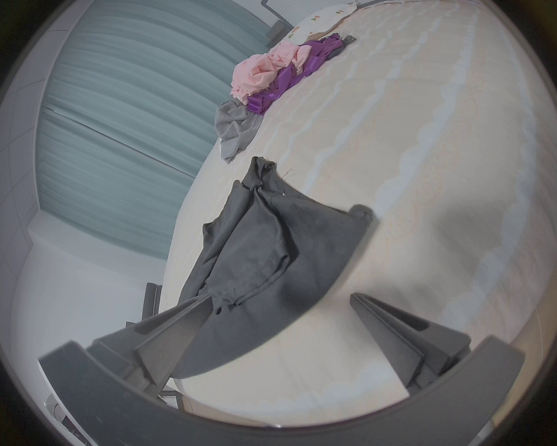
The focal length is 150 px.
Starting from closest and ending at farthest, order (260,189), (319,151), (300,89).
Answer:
(319,151)
(260,189)
(300,89)

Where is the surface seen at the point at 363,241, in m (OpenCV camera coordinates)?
(0.056, 0.012, 0.090)

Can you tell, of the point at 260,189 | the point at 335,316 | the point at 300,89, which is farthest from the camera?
the point at 300,89

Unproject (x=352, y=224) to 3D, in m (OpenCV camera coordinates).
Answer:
(0.049, 0.001, 0.094)

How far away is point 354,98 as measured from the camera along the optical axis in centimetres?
13.7

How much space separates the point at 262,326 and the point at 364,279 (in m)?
0.092

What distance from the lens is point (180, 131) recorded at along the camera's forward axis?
118.2 cm

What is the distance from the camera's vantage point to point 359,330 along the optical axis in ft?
0.229

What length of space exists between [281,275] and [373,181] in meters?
0.104

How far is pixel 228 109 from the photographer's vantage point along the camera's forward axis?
0.347m

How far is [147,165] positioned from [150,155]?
122 millimetres

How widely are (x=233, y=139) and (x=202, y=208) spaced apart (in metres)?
0.240

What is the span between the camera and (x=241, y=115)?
13.67 inches

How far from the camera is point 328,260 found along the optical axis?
0.100 m

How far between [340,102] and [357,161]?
0.358 ft

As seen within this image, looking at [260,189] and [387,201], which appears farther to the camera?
[260,189]

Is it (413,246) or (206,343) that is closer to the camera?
(413,246)

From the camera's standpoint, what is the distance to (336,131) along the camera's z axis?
143mm

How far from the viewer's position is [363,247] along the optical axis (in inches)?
3.50

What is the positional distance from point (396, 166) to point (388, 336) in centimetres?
10.4

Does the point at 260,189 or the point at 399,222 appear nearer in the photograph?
the point at 399,222

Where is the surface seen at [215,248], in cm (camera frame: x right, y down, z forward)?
(-10.2, 4.1, 23.0)

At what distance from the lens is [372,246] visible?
84 mm
